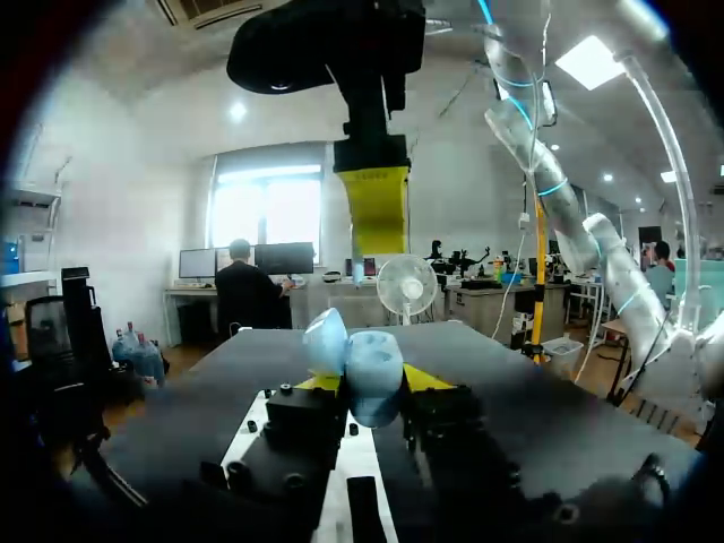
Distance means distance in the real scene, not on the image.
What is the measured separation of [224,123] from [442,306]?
3.016m

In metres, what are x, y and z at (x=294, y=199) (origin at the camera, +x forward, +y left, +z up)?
(2.795, 0.984, 0.974)

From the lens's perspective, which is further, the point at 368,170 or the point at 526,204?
the point at 526,204

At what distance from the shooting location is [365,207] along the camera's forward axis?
0.088 m

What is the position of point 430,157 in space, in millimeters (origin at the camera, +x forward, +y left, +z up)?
(2788, -760, 1559)

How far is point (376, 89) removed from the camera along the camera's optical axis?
0.067 metres

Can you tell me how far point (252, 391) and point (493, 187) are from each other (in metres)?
3.501

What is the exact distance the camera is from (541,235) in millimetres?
802

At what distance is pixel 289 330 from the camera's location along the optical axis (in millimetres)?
666

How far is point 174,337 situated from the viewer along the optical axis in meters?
2.059

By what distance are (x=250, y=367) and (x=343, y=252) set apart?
247.1 cm

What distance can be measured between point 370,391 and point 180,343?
3244 mm

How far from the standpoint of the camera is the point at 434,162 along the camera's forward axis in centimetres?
279.8

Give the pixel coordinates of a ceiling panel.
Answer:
(594, 62)

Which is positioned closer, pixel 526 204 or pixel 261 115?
pixel 261 115

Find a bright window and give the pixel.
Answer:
(266, 209)

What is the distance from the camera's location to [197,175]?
2.466 m

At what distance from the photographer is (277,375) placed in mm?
376

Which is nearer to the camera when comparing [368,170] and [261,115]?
[368,170]

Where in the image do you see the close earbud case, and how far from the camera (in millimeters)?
[360, 365], 88 millimeters
